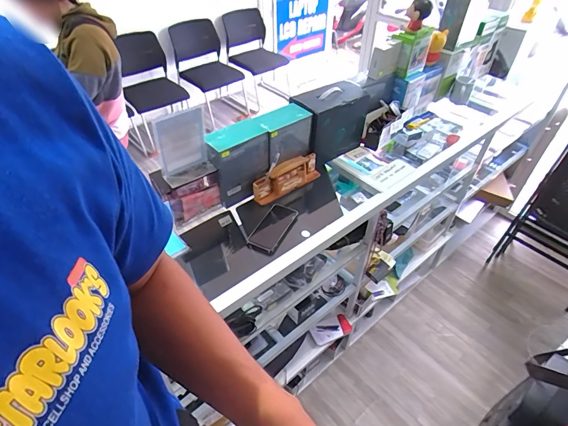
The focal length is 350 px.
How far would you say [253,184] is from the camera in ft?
3.292

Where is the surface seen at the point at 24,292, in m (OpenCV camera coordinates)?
(-0.109, 0.033, 0.148)

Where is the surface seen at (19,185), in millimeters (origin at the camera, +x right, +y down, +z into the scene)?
(-119, -12, 159)

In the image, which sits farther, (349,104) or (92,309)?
(349,104)

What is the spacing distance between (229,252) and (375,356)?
1143mm

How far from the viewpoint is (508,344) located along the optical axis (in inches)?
72.57

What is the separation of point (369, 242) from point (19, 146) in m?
1.186

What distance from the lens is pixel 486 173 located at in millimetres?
2072

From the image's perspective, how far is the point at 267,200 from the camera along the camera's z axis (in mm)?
1032

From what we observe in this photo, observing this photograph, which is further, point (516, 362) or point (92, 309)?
point (516, 362)

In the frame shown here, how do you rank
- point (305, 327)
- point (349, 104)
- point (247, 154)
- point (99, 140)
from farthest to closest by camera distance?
point (305, 327)
point (349, 104)
point (247, 154)
point (99, 140)

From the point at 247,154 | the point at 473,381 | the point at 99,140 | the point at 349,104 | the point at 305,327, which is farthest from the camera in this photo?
the point at 473,381

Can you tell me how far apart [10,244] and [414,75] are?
132.2cm

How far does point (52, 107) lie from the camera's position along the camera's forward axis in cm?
18.8

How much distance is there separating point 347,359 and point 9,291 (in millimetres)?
1903

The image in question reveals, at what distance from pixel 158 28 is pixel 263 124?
2077mm

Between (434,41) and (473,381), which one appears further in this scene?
(473,381)

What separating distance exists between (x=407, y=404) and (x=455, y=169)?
3.756 ft

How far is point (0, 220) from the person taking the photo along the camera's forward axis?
0.147 metres

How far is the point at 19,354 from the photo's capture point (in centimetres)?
13.9

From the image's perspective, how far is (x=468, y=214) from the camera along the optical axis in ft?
6.643

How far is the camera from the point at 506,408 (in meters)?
1.271

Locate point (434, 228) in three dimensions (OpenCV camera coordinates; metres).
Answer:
(0.814, 0.083, 1.906)
